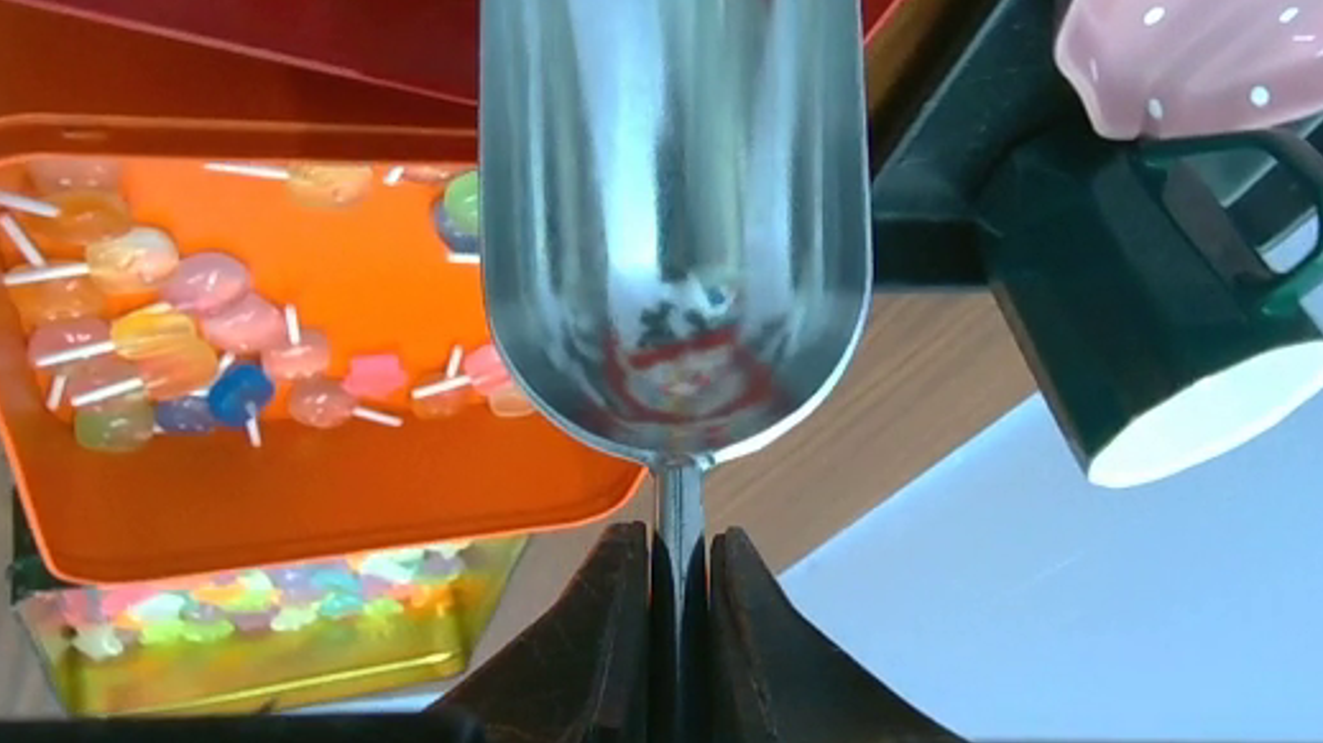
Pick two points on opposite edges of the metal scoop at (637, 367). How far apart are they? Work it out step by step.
Physical size ~ 4.1 cm
Edges: (515, 371), (847, 361)
Size in pixels = sqrt((847 - 515)**2 + (371 - 361)**2) = 332 px
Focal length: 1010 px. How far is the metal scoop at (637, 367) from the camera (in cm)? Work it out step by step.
Distance = focal length * physical size / size in pixels = 1010 * 4.1 / 332 = 12.5 cm
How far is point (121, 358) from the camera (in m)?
0.290
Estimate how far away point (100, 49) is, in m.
0.183
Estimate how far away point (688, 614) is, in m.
0.111
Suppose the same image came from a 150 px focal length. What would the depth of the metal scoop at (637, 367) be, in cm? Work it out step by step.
Distance = focal length * physical size / size in pixels = 150 * 4.1 / 332 = 1.9 cm
